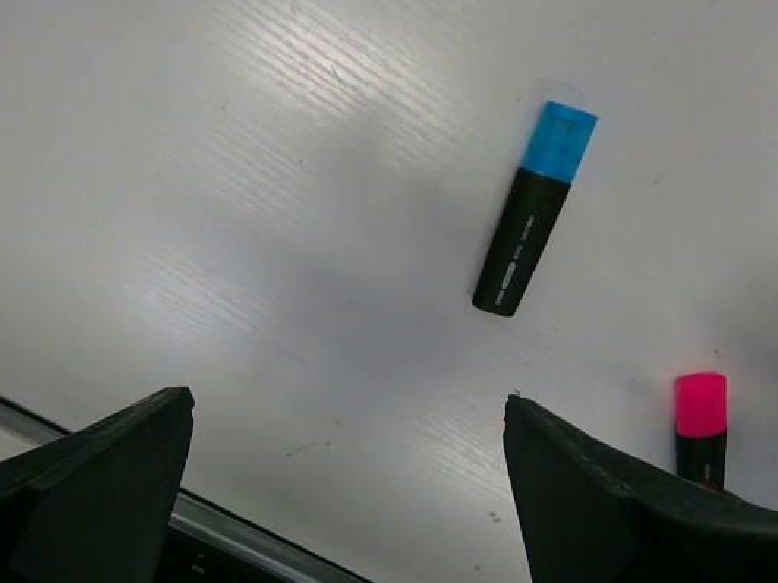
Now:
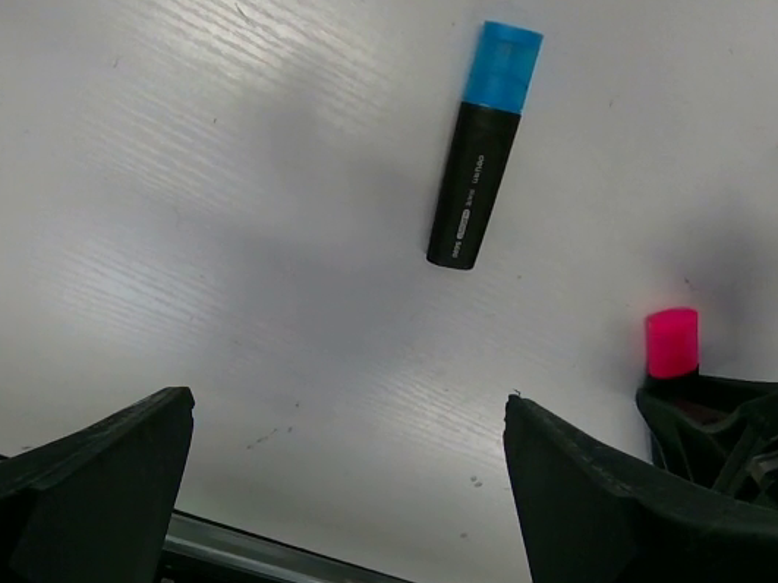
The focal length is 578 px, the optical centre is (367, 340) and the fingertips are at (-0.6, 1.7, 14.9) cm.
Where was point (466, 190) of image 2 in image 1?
[514, 245]
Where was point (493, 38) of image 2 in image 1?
[552, 116]
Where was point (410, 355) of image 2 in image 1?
[446, 389]
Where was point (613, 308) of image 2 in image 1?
[643, 368]
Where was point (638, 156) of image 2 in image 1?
[677, 230]
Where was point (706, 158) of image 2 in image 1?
[744, 240]
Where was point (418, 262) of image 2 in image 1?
[463, 305]
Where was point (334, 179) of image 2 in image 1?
[397, 223]
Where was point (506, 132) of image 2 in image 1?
[556, 198]
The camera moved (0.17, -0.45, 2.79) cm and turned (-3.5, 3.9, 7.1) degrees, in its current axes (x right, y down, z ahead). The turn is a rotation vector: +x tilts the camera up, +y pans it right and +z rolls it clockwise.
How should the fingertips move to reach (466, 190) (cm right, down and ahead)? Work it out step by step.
Same point in image 1: (514, 245)
Lens distortion: small
With the camera's turn undone = (514, 245) rotated by (3.5, -3.9, -7.1) degrees = (460, 195)
Parallax in x = 460 - 466 = -6 px, too small to triangulate
Estimated depth ≈ 25.9 cm
Right of the camera = (x - centre x) × depth / focal length = (466 - 367) × 25.9 / 578 = 4.4 cm
Down from the camera = (y - centre y) × depth / focal length = (190 - 340) × 25.9 / 578 = -6.7 cm
Offset = (right, down, depth) - fingertips = (4.4, -6.7, 25.9) - (-0.6, 1.7, 14.9) = (5.0, -8.4, 11.0) cm
If I closed now, would that point be between the fingertips? no
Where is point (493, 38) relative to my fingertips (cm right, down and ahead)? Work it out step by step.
Same point in image 1: (552, 116)
Lens distortion: small
With the camera's turn undone = (552, 116) rotated by (3.5, -3.9, -7.1) degrees = (483, 60)
Parallax in y = 60 - 38 = 22 px
Pixels from centre = 60 - 340 = -280 px
Depth = (focal length × move down - pixels from centre × move ahead) / parallax = (578 × (-0.45) - (-280) × 2.79) / 22 = (-260.1 - (-781.2)) / 22 = 521.1 / 22 = 23.7 cm
Right of the camera = (x - centre x) × depth / focal length = (493 - 367) × 23.7 / 578 = 5.2 cm
Down from the camera = (y - centre y) × depth / focal length = (38 - 340) × 23.7 / 578 = -12.4 cm
Offset = (right, down, depth) - fingertips = (5.2, -12.4, 23.7) - (-0.6, 1.7, 14.9) = (5.8, -14.1, 8.8) cm
If I closed now, would that point be between the fingertips? no
